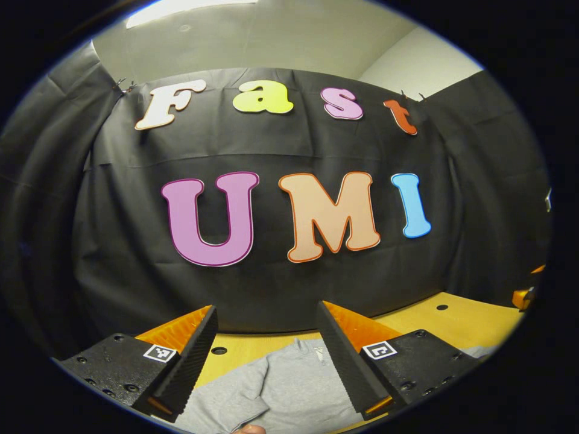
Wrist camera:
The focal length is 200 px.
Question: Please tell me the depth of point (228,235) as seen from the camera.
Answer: Its depth is about 55.5cm.

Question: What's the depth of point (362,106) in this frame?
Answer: Around 74.1cm.

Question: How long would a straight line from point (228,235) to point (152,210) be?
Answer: They're about 27.5cm apart.

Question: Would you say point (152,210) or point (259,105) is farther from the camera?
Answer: Farther: point (259,105)

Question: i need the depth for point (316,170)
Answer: Estimated at 64.2cm.

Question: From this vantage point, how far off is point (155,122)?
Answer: Looks like 52.7cm.

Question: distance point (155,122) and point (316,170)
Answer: Somewhere around 65.5cm.

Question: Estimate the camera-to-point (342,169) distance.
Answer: Somewhere near 65.6cm.

